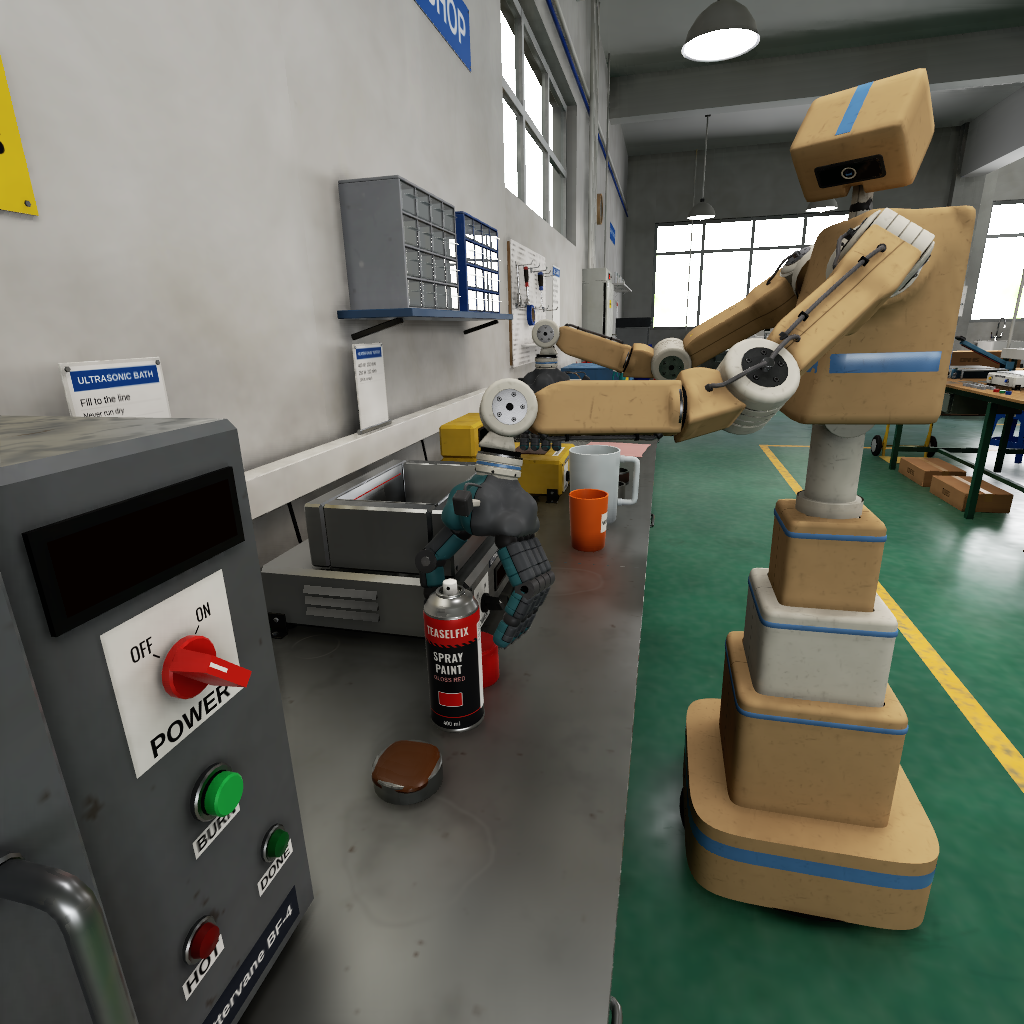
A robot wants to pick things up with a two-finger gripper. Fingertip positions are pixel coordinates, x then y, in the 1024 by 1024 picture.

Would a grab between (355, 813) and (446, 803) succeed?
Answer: No

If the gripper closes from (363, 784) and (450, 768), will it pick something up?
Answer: Yes

